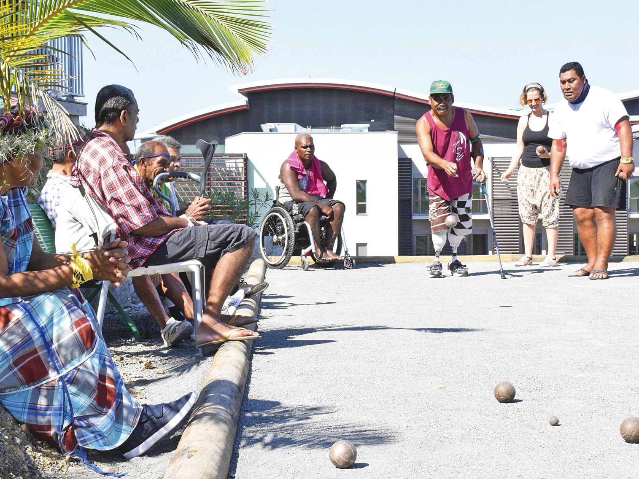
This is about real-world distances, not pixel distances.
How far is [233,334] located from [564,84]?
197 inches

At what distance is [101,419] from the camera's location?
2895mm

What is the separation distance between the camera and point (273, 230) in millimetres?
10216

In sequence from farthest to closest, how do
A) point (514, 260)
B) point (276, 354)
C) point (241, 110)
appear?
point (241, 110) > point (514, 260) > point (276, 354)

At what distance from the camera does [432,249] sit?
37384mm

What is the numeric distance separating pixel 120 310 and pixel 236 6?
193cm

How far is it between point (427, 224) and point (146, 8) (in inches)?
1371

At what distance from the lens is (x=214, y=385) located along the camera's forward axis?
3.40 m

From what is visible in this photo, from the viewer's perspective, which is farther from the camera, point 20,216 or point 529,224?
point 529,224

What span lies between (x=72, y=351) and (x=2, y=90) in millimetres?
1569

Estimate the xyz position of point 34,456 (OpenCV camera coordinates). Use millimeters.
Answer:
(-933, 710, 2831)

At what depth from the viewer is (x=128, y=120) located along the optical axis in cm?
445

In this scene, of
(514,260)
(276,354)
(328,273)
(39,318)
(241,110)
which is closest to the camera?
(39,318)

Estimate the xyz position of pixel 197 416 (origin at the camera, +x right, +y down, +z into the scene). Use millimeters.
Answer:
(-426, 617, 3007)

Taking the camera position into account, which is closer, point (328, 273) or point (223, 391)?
point (223, 391)

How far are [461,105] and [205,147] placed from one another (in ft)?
101

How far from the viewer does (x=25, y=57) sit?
4463 mm

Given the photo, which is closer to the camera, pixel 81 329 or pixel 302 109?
pixel 81 329

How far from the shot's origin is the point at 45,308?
2890 millimetres

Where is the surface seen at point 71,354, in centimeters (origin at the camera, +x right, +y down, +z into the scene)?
(-82, 38, 288)

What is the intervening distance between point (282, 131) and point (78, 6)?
28.4 m

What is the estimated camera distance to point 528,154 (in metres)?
9.37

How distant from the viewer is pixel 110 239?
3946 mm
